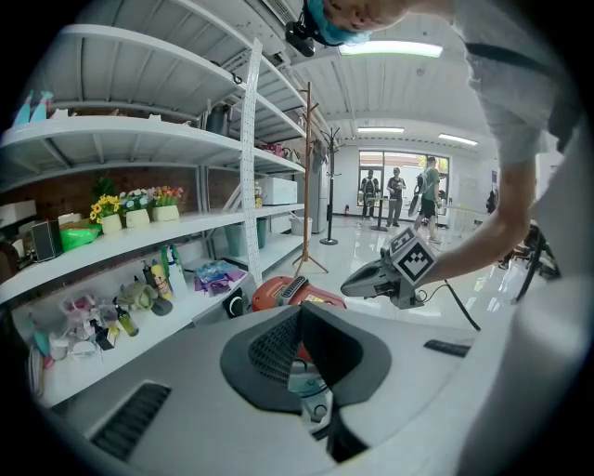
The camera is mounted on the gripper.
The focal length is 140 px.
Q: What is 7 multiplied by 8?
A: 7 multiplied by 8 is 56.
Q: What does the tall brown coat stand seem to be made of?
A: Wood
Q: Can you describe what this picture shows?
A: A fisheye view of a bright indoor space with shelves of assorted items on the left, a person leaning in with a hand-held gripper on the right, and several people standing in the background.
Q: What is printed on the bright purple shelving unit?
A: The shelving unit is white or grey, not purple.
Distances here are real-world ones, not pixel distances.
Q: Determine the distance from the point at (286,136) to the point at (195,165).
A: 106.6 cm.
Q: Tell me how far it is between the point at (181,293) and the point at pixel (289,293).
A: 71.0 cm.
